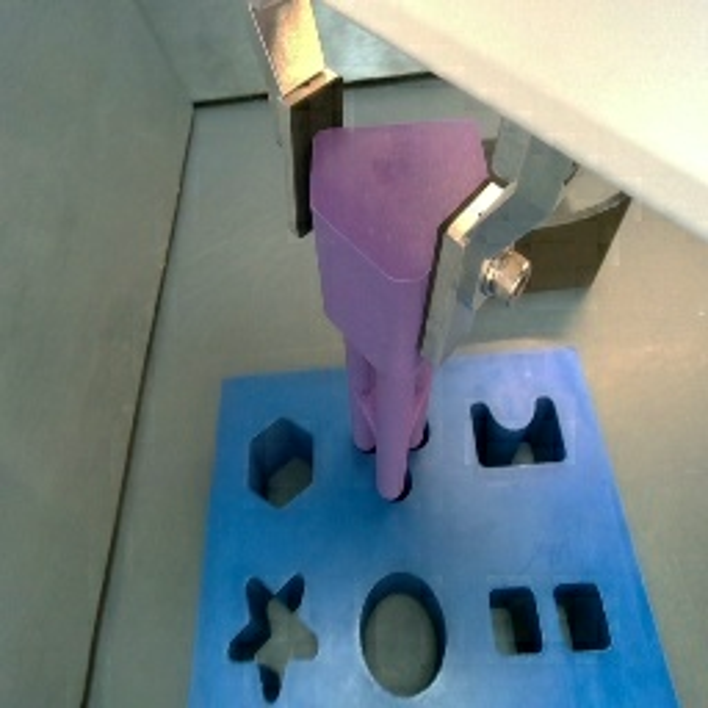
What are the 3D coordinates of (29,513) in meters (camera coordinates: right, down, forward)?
(-0.189, 0.070, 0.256)

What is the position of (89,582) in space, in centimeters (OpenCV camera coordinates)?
(-16.2, 10.7, 27.2)

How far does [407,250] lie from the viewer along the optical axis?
0.428 ft

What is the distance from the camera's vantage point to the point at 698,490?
27.9 cm

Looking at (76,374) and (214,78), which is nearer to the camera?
(76,374)

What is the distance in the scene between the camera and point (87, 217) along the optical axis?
0.33 metres

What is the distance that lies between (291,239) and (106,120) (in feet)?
0.57

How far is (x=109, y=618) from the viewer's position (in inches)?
10.80

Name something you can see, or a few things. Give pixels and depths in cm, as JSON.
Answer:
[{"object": "blue block", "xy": [333, 568], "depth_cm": 22.8}, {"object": "star", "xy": [272, 631], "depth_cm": 26.1}]

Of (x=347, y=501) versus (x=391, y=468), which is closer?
(x=391, y=468)

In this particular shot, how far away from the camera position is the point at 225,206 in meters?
0.42

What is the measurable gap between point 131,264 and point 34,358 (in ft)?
0.35

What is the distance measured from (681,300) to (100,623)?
17.92 inches

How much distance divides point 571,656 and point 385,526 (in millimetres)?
98

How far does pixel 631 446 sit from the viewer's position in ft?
0.96

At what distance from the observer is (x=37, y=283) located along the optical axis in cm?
28.6

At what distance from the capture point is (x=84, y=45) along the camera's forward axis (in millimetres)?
356
